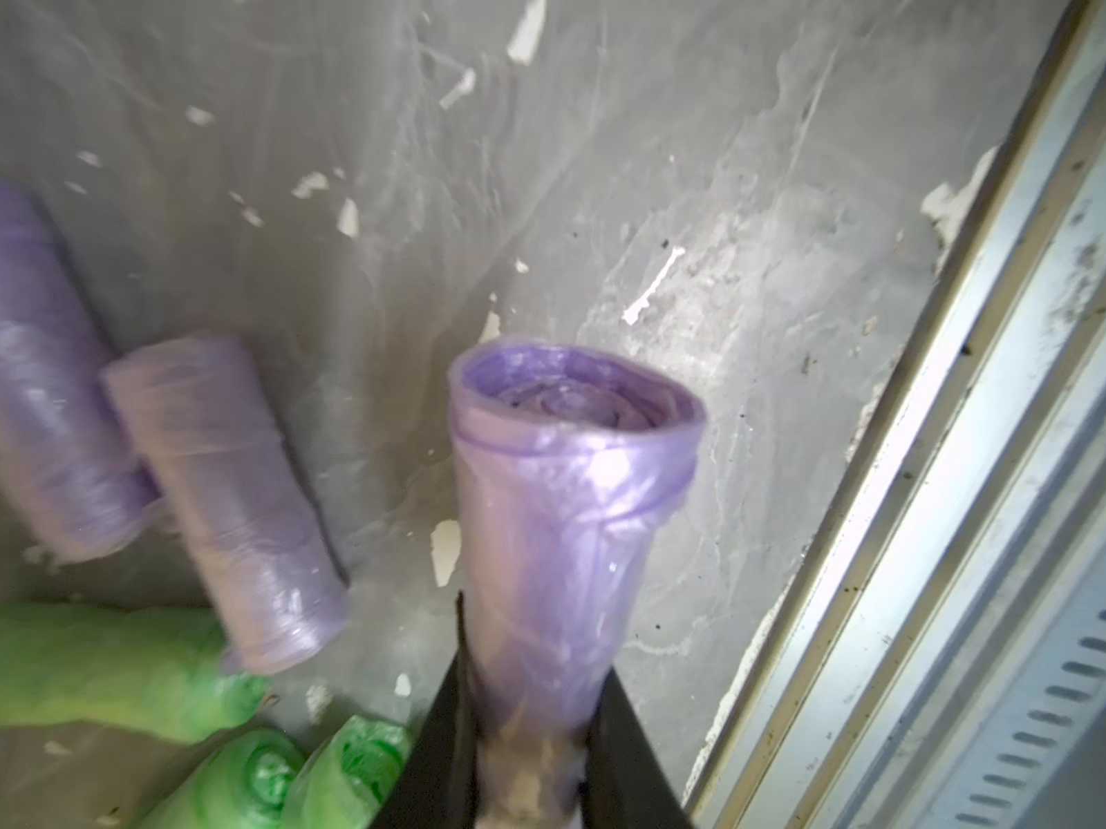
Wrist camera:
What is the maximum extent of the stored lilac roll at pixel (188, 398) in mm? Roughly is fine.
around 99 millimeters
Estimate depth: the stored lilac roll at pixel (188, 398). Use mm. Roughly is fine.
around 124 millimeters
